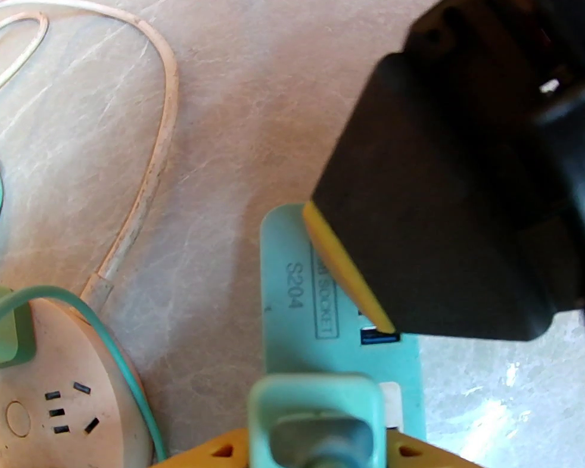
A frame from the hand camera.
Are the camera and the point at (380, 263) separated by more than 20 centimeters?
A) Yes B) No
B) No
